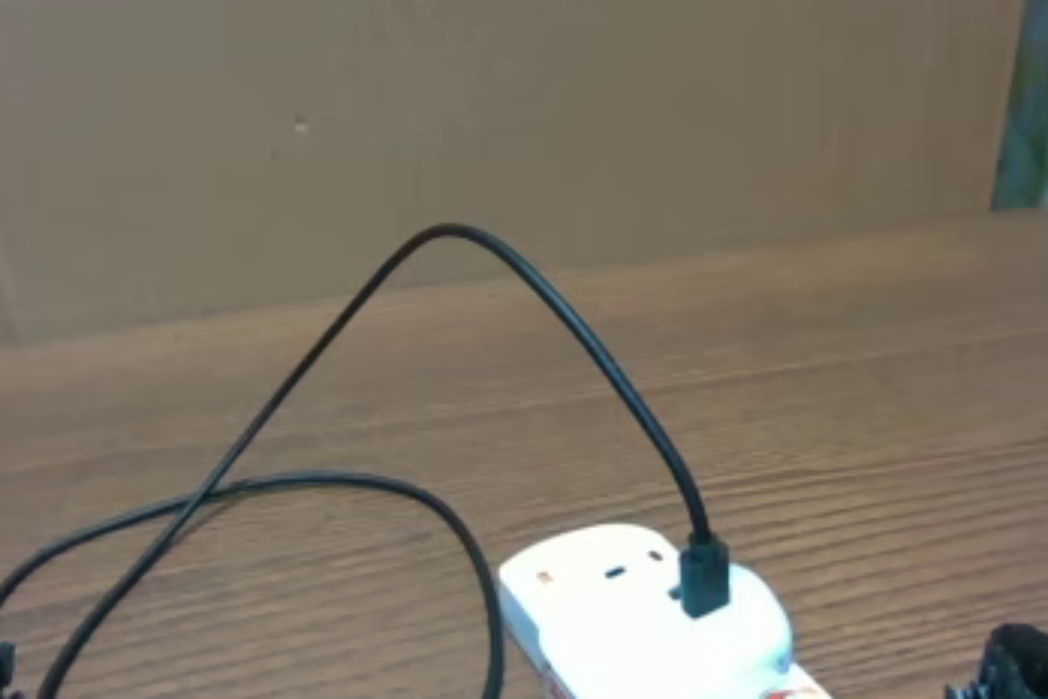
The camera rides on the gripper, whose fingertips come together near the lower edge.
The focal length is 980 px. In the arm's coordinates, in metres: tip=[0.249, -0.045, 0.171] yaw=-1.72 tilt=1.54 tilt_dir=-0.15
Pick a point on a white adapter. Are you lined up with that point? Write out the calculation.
White adapter: pixel (655, 676)
Spot straight below the gripper: below the image
Error right in the image: about 0.031 m
Error up in the image: about 0.123 m
Image right, in the arm's axes = (cos(yaw), sin(yaw)) = (cos(-1.72), sin(-1.72)) = (-0.149, -0.989)
Image up, in the arm's axes = (-sin(yaw), cos(yaw)) = (0.989, -0.149)
Move = error right * image right + error up * image up = 0.031 * (-0.149, -0.989) + 0.123 * (0.989, -0.149) = (0.117, -0.049) m
Target = tip + move = (0.249, -0.045) + (0.117, -0.049) = (0.366, -0.094) m
Distance to move = sqrt(0.117^2 + (-0.049)^2) = 0.127 m
Lined up (within 0.02 m)? 0.127 >= 0.02, so no
